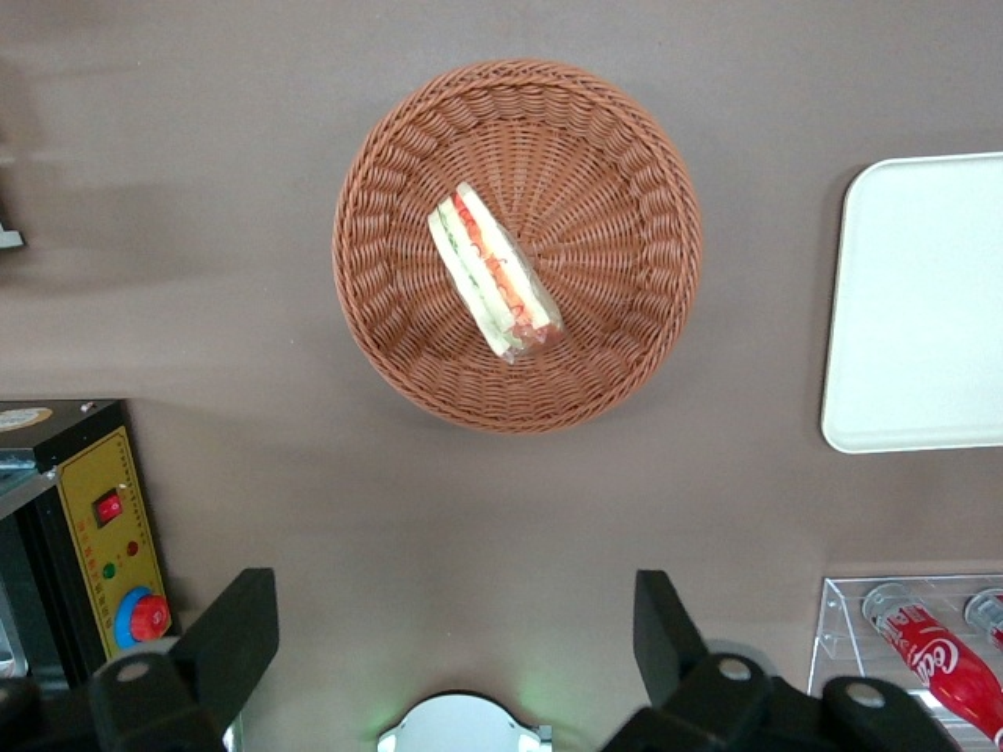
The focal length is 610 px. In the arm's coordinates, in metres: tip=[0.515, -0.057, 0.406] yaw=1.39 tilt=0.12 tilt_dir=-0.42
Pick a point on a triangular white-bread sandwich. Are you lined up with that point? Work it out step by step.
Triangular white-bread sandwich: at (496, 274)
Spot straight below the gripper: (497, 348)
Error right in the picture ≈ -0.002 m
Error up in the picture ≈ 0.047 m
Picture right, in the arm's axes = (cos(yaw), sin(yaw)) = (cos(1.39), sin(1.39)) = (0.180, 0.984)
Picture up, in the arm's axes = (-sin(yaw), cos(yaw)) = (-0.984, 0.180)
Move = error right * picture right + error up * picture up = -0.002 * (0.180, 0.984) + 0.047 * (-0.984, 0.180) = (-0.047, 0.006) m
New position = tip + move = (0.515, -0.057) + (-0.047, 0.006) = (0.468, -0.051) m
Length of the move = sqrt((-0.047)^2 + 0.006^2) = 0.047 m
Lined up (within 0.02 m)? 0.047 >= 0.02, so no
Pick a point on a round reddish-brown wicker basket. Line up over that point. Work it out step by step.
Round reddish-brown wicker basket: at (627, 337)
Spot straight below the gripper: (497, 348)
Error right in the picture ≈ 0.109 m
Error up in the picture ≈ -0.015 m
Picture right, in the arm's axes = (cos(yaw), sin(yaw)) = (cos(1.39), sin(1.39)) = (0.180, 0.984)
Picture up, in the arm's axes = (-sin(yaw), cos(yaw)) = (-0.984, 0.180)
Move = error right * picture right + error up * picture up = 0.109 * (0.180, 0.984) + (-0.015) * (-0.984, 0.180) = (0.034, 0.105) m
New position = tip + move = (0.515, -0.057) + (0.034, 0.105) = (0.549, 0.048) m
Length of the move = sqrt(0.034^2 + 0.105^2) = 0.110 m
Lined up to begin with (within 0.02 m)? 0.110 >= 0.02, so no
